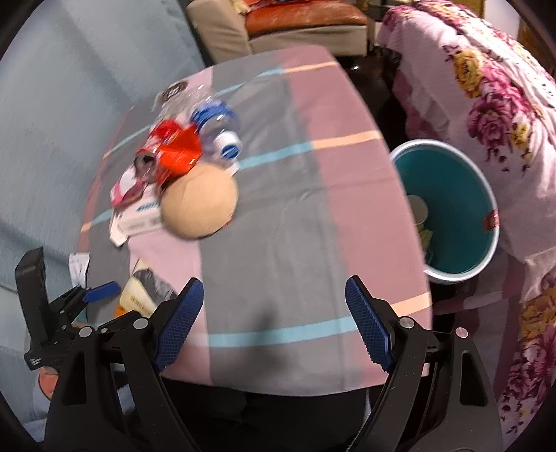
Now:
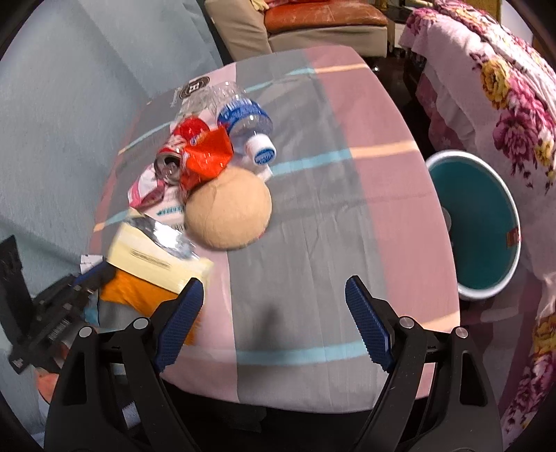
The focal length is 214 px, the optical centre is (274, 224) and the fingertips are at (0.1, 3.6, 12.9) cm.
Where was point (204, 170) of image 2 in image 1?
[176, 166]
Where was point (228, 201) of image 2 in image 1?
[196, 193]
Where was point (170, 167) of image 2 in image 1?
[148, 166]
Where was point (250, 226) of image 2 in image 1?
[216, 216]
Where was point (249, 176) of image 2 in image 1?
[217, 171]
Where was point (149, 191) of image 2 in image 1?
[129, 188]
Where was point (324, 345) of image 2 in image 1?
[289, 326]
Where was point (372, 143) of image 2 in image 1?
[334, 135]
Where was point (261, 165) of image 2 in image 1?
[229, 160]
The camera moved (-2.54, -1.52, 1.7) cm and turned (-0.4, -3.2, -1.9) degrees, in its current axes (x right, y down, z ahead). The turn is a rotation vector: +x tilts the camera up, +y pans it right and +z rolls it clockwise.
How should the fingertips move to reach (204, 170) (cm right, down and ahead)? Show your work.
Same point in image 1: (176, 166)
Lens distortion: too large to triangulate
Depth by eye ~ 20.8 cm
Right of the camera ~ -7.3 cm
Down from the camera ~ -5.6 cm
Offset = (right, down, depth) - fingertips = (-7.3, -5.6, 20.8) - (0.1, 3.6, 12.9) = (-7.4, -9.2, 7.9) cm
Would the fingertips close on that exact spot? no
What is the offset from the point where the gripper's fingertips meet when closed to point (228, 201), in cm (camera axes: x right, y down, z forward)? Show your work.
Same point in image 1: (196, 193)
Lens distortion: too large to triangulate
Depth by eye ~ 20.7 cm
Right of the camera = (x - centre x) * depth / focal length = (228 - 274) * 20.7 / 214 = -4.4 cm
Down from the camera = (y - centre y) * depth / focal length = (201 - 224) * 20.7 / 214 = -2.2 cm
Offset = (right, down, depth) - fingertips = (-4.4, -2.2, 20.7) - (0.1, 3.6, 12.9) = (-4.5, -5.8, 7.8) cm
Would the fingertips close on that exact spot? no
